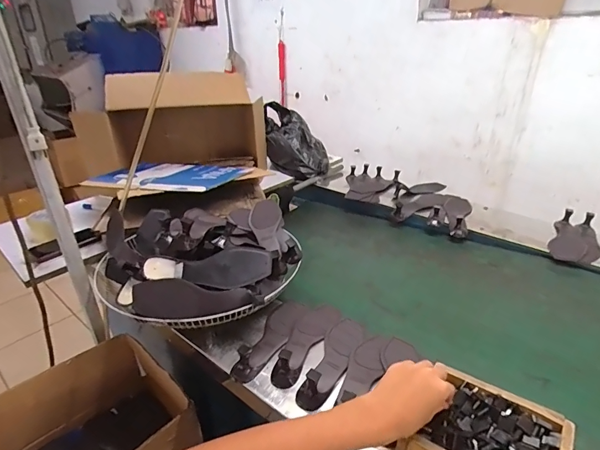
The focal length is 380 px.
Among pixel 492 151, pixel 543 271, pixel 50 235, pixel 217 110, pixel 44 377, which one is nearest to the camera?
pixel 44 377

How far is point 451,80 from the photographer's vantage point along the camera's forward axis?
1.885m

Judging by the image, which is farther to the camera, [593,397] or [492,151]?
[492,151]

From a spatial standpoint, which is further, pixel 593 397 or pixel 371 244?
pixel 371 244

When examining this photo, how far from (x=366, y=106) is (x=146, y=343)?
171.5cm

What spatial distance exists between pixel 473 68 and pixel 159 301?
1.789 metres

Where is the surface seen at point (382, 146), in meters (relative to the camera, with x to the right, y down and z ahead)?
(0.474, -0.455, 2.178)

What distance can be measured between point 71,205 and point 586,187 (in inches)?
79.50

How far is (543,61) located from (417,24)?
63.1cm

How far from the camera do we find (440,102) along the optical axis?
1940mm

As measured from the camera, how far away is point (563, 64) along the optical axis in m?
1.559

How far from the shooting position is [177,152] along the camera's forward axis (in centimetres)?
141.4

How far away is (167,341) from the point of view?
1.071 meters

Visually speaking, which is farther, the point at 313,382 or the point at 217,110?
the point at 217,110

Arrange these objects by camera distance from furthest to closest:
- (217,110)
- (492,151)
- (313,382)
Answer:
1. (492,151)
2. (217,110)
3. (313,382)

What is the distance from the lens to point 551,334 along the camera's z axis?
2.376 feet

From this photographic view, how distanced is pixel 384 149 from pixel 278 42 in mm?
986

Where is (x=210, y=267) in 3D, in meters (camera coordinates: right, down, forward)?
(-0.167, 0.078, 0.699)

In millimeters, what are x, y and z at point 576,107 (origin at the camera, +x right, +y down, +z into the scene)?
(1160, -491, 1583)

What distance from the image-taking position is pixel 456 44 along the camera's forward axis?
1834mm

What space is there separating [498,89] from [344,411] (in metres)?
1.781

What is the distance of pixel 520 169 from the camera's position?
1.760 metres

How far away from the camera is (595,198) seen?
1618 millimetres
